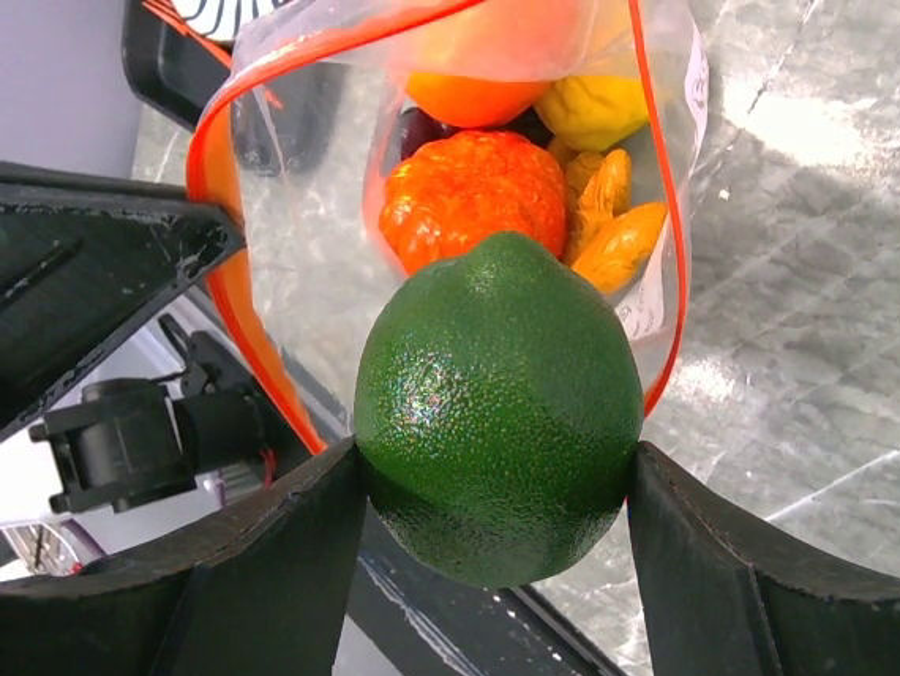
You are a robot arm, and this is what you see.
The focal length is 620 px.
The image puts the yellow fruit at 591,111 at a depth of 10 inches.
